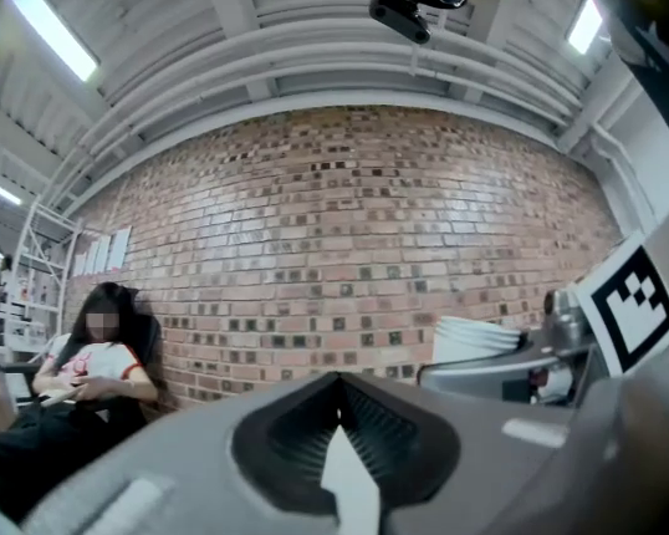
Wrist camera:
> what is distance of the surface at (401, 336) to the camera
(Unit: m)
Around 0.576 meters
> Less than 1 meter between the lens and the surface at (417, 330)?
Yes
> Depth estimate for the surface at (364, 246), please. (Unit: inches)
Around 26.6 inches
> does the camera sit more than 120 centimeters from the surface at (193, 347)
No
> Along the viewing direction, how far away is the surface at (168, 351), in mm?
Around 592 millimeters
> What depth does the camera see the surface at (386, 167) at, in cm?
Around 78.4 centimeters
